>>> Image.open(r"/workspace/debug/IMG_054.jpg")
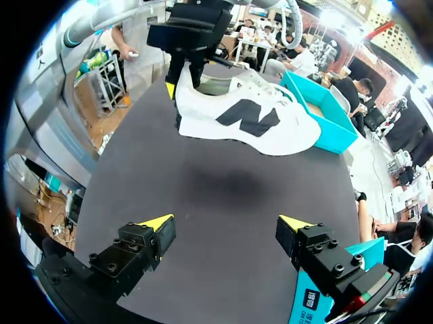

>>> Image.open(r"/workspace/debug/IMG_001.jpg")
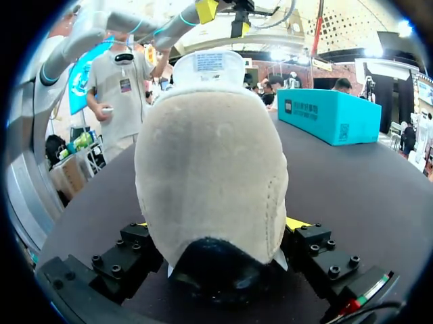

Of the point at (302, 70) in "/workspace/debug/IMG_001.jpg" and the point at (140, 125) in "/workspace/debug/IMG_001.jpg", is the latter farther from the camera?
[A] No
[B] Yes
[A]
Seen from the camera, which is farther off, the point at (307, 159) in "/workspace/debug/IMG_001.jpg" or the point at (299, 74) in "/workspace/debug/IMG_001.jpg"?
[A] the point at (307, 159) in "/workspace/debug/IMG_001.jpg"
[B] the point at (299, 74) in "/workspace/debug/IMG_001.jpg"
[B]
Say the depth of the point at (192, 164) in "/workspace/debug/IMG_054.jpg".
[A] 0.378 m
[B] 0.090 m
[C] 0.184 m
[A]
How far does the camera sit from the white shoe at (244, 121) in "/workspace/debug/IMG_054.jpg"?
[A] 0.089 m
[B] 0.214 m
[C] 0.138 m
[B]
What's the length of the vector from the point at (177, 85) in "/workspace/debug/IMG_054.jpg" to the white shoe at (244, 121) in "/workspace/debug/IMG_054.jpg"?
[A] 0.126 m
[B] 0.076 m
[A]
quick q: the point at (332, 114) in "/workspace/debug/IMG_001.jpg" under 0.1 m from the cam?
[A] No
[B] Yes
[A]
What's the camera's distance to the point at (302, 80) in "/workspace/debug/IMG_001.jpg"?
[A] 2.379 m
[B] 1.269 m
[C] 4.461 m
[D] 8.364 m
[C]
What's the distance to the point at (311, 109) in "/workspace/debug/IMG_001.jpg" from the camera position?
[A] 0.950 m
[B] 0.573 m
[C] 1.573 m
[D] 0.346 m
[D]
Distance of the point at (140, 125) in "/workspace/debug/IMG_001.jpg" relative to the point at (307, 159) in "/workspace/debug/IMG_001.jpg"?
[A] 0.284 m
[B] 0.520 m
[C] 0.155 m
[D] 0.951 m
[D]
